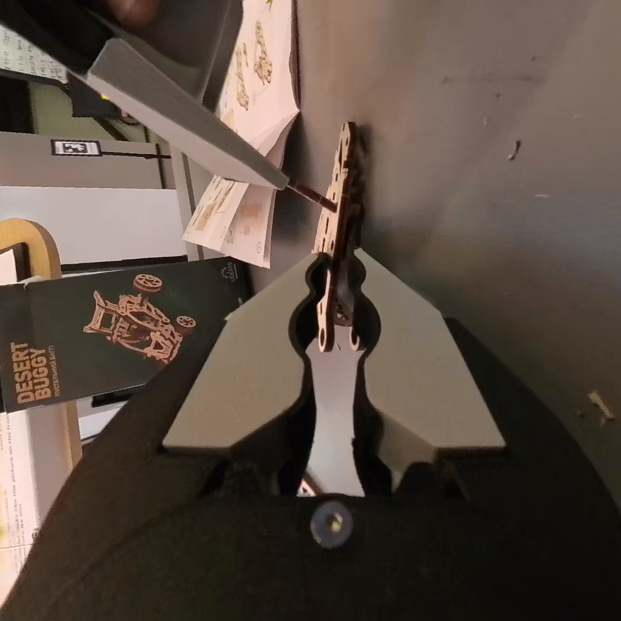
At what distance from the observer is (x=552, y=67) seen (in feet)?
0.228

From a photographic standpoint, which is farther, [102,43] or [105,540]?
[102,43]

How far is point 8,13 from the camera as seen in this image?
82mm

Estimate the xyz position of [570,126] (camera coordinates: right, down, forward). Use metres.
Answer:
(0.058, -0.041, 0.069)

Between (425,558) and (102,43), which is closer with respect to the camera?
(425,558)

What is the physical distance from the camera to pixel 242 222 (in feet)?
0.745

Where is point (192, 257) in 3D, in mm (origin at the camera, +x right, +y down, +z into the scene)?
(-205, -97, 614)

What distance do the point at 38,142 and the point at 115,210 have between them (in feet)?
6.558

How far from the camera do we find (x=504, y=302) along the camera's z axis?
0.300 feet

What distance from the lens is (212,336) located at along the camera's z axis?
0.092 m

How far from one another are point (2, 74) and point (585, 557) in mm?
1960

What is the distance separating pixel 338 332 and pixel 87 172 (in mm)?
5861

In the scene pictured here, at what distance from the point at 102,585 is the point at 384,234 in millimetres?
121

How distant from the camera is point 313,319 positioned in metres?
0.107

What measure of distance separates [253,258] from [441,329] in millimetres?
140

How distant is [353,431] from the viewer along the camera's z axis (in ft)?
0.602

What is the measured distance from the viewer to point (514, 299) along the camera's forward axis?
89 mm

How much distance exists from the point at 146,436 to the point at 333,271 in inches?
3.64

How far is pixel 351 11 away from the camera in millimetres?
127

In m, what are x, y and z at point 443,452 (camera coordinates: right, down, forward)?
(0.025, 0.026, 0.063)
